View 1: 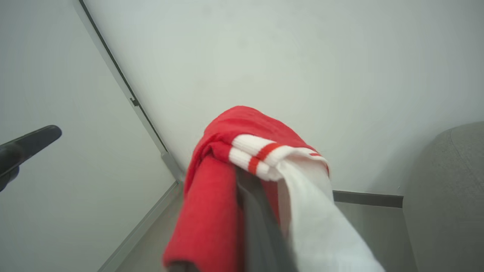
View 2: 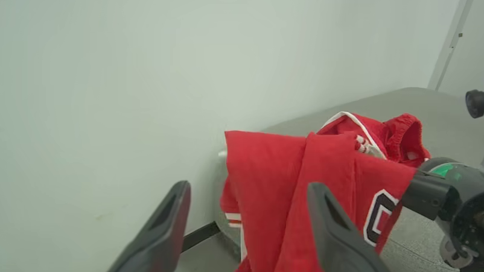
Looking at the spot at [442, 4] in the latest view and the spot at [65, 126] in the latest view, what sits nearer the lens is the spot at [65, 126] in the latest view.
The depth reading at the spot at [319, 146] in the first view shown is 55.9 cm.
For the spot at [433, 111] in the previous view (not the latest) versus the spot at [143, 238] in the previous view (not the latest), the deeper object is the spot at [143, 238] in the previous view (not the latest).
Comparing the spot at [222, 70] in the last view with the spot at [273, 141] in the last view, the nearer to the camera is the spot at [273, 141] in the last view.
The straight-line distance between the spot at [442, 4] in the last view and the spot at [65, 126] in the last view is 157.3 cm.
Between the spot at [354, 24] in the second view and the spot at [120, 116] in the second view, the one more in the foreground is the spot at [120, 116] in the second view.
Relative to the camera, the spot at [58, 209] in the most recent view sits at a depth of 51.7 cm.
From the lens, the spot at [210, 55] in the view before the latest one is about 53.5 cm away.
